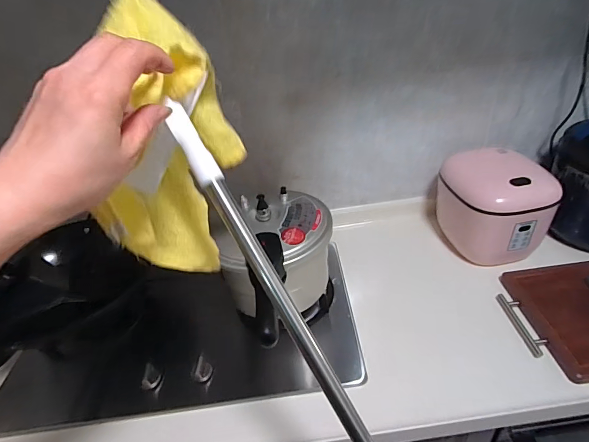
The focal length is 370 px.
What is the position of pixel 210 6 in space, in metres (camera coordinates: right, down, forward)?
(-0.163, -0.420, 0.759)

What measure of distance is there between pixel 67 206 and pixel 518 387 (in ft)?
2.707

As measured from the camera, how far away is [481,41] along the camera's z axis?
2.629ft

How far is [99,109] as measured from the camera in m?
0.222

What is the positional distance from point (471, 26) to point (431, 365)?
0.770 metres

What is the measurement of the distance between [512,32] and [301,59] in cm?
45.7

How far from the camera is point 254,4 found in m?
0.761

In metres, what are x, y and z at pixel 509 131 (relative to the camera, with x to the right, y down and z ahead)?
(0.549, -0.227, 0.928)

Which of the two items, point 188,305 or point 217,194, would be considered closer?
point 217,194

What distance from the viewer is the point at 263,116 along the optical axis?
888 millimetres

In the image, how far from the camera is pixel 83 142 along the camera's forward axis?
0.724 ft

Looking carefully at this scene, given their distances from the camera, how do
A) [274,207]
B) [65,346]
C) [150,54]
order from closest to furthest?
[150,54] < [274,207] < [65,346]

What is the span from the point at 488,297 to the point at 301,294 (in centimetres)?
41.2

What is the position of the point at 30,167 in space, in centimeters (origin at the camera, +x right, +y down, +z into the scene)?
(-14.3, -2.8, 21.0)

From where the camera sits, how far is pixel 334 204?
101.1 cm

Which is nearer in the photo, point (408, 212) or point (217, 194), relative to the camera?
point (217, 194)

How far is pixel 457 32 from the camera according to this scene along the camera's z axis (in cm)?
78.5

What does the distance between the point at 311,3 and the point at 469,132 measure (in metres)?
0.490

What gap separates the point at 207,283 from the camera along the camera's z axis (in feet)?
3.135

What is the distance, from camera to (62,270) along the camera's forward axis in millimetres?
846

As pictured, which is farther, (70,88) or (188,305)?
(188,305)

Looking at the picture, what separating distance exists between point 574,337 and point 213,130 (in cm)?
71.3

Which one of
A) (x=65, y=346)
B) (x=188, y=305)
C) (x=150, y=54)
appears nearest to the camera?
(x=150, y=54)
